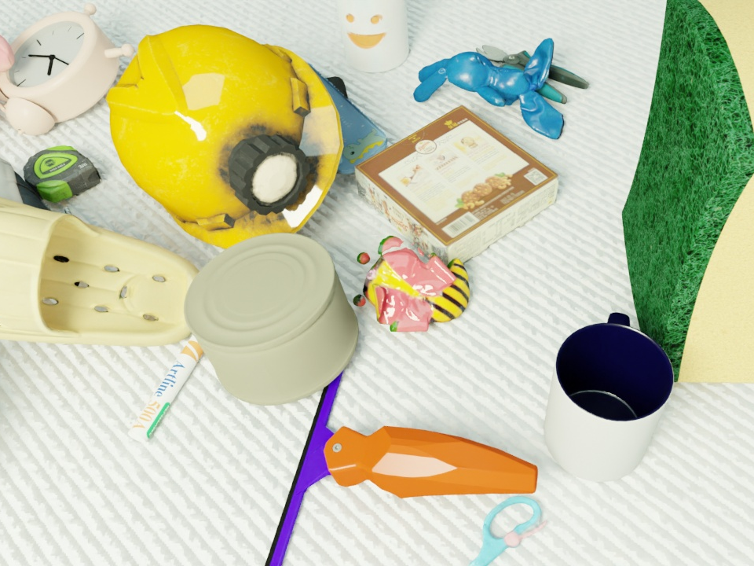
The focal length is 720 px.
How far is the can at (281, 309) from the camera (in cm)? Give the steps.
Edge pixels: (235, 244), (311, 394)
True size parallel to the image plane: about 13.9 cm
Size in the image = sqrt((311 - 235)^2 + (394 - 244)^2) = 168 px
Distance = focal length * true size / size in the image = 720 * 13.9 / 168 = 59.6 cm
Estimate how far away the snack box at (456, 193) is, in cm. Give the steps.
Edge pixels: (355, 168), (557, 191)
True size parallel to the image plane: about 20.1 cm
Size in the image = sqrt((557 - 355)^2 + (191 - 168)^2) = 203 px
Distance = focal length * true size / size in the image = 720 * 20.1 / 203 = 71.3 cm
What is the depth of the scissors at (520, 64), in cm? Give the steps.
Edge pixels: (475, 51), (565, 96)
True size parallel to the image plane: about 11.7 cm
Size in the image = sqrt((565 - 475)^2 + (96 - 51)^2) = 101 px
Distance = focal length * true size / size in the image = 720 * 11.7 / 101 = 83.4 cm
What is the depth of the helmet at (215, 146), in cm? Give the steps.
Edge pixels: (110, 136), (342, 136)
True size parallel to the image plane: about 21.4 cm
Size in the image = 342 - 110 = 232 px
Distance = focal length * true size / size in the image = 720 * 21.4 / 232 = 66.4 cm
